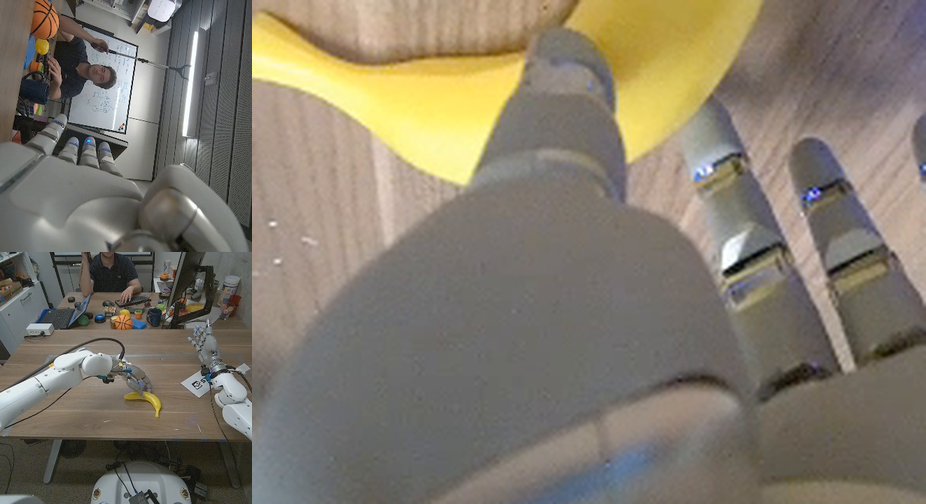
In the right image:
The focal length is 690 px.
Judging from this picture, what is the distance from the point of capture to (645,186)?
24.6 cm

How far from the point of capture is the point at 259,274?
1.111ft

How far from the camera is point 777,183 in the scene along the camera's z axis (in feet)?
0.770

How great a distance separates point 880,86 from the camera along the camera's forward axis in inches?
7.37

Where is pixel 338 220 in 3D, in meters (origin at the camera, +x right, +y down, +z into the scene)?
(-0.089, -0.013, 0.293)

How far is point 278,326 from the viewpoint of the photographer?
0.390m

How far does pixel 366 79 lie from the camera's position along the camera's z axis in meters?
0.200

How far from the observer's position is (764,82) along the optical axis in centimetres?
19.4

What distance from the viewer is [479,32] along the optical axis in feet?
0.641

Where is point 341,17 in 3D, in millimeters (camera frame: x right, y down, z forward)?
(-62, -58, 199)

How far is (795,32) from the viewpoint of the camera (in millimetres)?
176

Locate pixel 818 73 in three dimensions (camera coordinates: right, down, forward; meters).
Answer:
(0.065, -0.047, 0.187)

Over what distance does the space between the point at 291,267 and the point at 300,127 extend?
10.1cm
